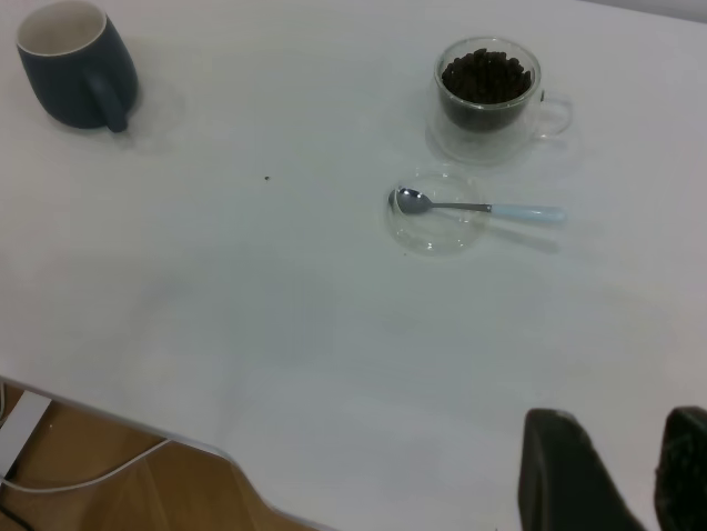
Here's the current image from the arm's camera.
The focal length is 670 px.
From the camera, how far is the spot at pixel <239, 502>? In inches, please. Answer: 50.5 inches.
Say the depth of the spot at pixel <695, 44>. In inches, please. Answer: I'd say 26.4 inches.
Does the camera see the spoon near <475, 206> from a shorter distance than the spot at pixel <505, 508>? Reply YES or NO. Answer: NO
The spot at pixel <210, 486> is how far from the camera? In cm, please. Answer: About 130.1 centimeters.
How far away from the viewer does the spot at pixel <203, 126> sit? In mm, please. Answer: The depth is 635 millimeters.
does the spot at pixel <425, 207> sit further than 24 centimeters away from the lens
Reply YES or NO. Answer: YES
